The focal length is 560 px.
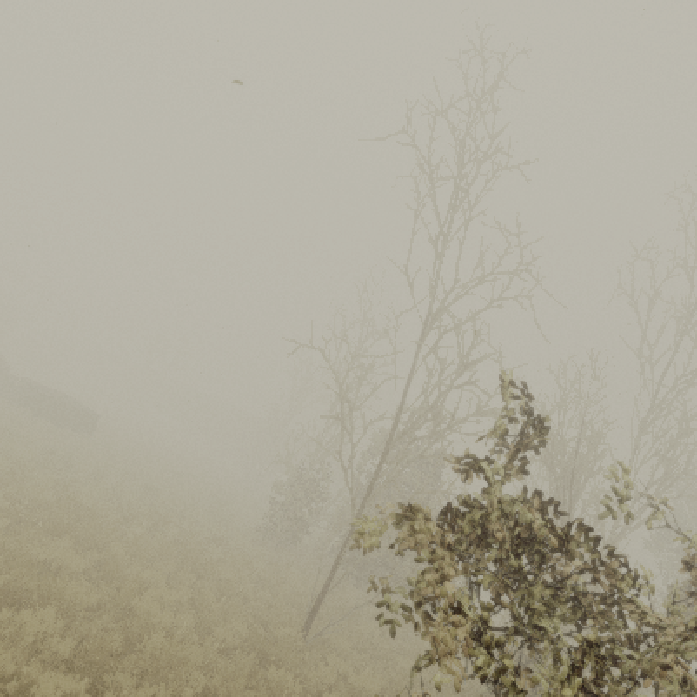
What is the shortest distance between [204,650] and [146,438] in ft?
113

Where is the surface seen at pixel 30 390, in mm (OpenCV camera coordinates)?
(-15031, 1966, 28413)

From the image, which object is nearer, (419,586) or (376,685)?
(419,586)

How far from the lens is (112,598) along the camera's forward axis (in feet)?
32.1

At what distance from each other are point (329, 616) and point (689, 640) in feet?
41.4

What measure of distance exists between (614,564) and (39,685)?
640 cm

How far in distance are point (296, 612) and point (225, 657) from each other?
474 centimetres

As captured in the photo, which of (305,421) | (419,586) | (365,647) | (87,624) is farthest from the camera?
(305,421)

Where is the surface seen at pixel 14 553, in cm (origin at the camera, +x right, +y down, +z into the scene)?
(-539, 335, 981)

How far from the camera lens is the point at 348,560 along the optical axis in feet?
64.7

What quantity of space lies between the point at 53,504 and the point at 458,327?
32.7ft

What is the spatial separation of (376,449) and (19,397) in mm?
18987

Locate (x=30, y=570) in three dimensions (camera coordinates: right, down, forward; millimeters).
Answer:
(-4453, 3154, 8503)

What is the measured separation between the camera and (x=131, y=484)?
69.0 ft

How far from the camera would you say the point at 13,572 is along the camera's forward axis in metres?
8.44

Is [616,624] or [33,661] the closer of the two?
[616,624]

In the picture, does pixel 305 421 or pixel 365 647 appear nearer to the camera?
pixel 365 647

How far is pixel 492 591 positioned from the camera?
198 inches

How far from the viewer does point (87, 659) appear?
24.4 feet

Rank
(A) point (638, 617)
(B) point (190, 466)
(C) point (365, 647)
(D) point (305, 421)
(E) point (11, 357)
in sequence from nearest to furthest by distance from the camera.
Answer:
(A) point (638, 617) → (C) point (365, 647) → (B) point (190, 466) → (E) point (11, 357) → (D) point (305, 421)

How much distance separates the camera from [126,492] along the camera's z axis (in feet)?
57.9

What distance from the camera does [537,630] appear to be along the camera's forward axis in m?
4.35
